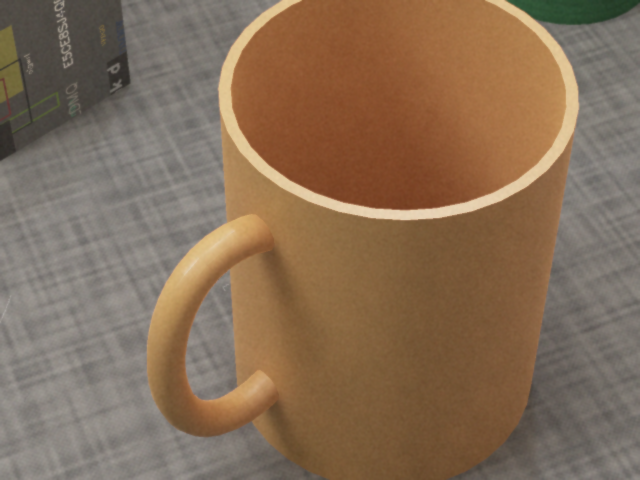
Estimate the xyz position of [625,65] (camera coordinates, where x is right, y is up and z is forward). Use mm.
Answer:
(111, 63, 569)

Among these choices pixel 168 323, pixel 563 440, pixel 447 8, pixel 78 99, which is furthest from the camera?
pixel 78 99

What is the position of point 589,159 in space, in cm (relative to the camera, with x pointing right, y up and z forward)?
(9.2, 2.8, 53.7)

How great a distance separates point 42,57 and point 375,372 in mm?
182

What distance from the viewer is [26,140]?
53.8 centimetres

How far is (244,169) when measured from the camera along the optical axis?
380mm

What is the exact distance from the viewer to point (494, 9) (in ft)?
1.36

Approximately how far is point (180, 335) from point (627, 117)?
0.751ft

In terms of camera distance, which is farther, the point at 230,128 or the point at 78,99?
the point at 78,99

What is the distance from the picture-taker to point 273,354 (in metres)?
0.42

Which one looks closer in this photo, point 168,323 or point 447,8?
point 168,323

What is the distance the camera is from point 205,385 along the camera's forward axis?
47.2 cm

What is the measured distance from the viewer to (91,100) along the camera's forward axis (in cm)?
55.0

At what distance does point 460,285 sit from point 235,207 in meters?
0.06

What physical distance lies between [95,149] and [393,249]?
0.20 metres

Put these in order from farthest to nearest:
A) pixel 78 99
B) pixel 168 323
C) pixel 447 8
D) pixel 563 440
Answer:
1. pixel 78 99
2. pixel 563 440
3. pixel 447 8
4. pixel 168 323

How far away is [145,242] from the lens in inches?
20.11

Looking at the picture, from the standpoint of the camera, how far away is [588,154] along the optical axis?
21.19 inches

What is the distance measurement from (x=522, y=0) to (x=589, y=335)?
154mm

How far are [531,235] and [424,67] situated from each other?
75 millimetres

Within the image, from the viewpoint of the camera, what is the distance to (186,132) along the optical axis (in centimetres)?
54.5

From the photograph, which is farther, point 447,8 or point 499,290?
point 447,8

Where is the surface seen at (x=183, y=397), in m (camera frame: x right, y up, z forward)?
(-0.035, -0.040, 0.402)
